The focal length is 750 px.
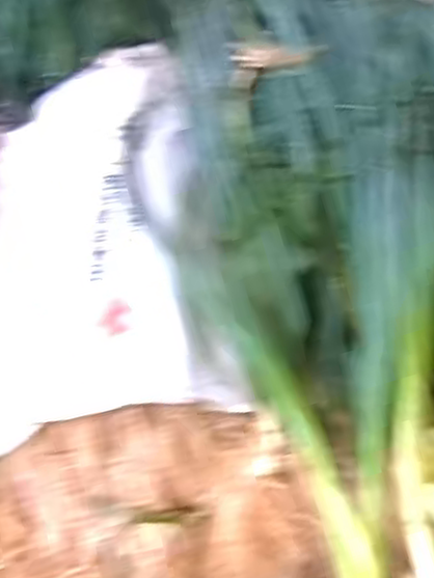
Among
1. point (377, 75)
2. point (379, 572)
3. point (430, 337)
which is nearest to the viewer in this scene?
point (379, 572)

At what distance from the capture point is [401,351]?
47.3cm

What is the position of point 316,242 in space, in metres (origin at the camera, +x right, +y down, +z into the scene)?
(0.084, -0.040, 0.629)

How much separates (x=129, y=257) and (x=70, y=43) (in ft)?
2.026

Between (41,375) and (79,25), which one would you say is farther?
(79,25)

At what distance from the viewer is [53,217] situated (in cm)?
74.8

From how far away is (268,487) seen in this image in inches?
20.64

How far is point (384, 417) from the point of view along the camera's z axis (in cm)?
44.6

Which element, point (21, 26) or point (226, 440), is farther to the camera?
point (21, 26)

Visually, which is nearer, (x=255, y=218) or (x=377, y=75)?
(x=255, y=218)

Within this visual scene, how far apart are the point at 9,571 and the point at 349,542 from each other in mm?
321

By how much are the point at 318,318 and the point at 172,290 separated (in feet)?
0.451

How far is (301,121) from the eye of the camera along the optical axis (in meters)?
0.731

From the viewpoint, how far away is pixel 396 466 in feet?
1.393

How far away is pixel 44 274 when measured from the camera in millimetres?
688

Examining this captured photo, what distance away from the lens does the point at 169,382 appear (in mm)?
600

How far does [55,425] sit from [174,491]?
104 millimetres

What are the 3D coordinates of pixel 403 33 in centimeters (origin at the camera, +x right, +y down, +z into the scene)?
(21.8, -29.9, 85.2)

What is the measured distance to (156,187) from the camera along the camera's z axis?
0.730 m

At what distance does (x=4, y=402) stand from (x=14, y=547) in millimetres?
126

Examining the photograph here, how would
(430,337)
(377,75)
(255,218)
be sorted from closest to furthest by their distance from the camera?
1. (430,337)
2. (255,218)
3. (377,75)

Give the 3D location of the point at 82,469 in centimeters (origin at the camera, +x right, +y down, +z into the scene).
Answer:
(-10.1, 13.6, 58.6)

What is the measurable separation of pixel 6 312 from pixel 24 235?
114 millimetres
